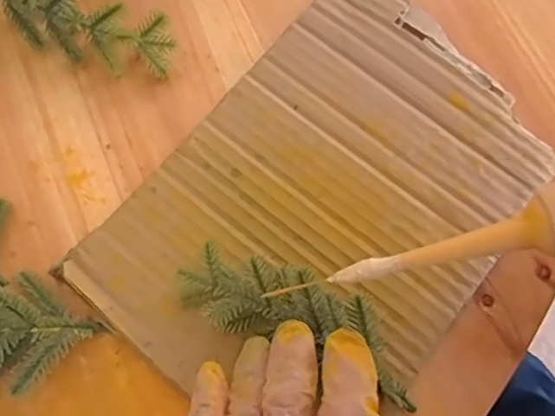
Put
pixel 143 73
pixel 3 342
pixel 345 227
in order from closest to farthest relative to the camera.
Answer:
1. pixel 3 342
2. pixel 345 227
3. pixel 143 73

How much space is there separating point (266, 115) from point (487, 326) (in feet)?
0.523

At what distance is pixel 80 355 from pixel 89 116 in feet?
0.435

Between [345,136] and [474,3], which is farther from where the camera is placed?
[474,3]

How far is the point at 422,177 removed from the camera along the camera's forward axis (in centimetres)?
30.6

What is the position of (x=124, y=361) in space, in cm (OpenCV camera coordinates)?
(-7.5, 7.6, 27.1)

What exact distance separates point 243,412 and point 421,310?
4.32 inches

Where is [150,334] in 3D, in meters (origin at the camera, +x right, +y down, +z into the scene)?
(-0.062, 0.062, 0.270)

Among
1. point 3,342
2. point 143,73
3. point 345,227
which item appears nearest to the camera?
point 3,342

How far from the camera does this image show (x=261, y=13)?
1.130ft

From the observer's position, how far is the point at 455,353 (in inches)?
11.09

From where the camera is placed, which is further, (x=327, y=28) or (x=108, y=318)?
(x=327, y=28)

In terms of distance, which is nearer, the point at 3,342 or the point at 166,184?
the point at 3,342

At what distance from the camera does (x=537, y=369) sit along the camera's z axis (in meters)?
0.491

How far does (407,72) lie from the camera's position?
32.3 cm

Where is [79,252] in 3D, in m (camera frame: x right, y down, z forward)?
(-0.101, 0.023, 0.282)

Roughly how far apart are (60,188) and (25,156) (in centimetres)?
2.9

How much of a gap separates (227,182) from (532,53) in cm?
20.3

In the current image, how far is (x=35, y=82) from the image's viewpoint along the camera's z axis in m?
0.320

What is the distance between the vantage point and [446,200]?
0.303 meters

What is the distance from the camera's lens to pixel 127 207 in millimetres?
291

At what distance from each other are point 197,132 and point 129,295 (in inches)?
3.73

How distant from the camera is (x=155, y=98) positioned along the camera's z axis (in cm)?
32.1
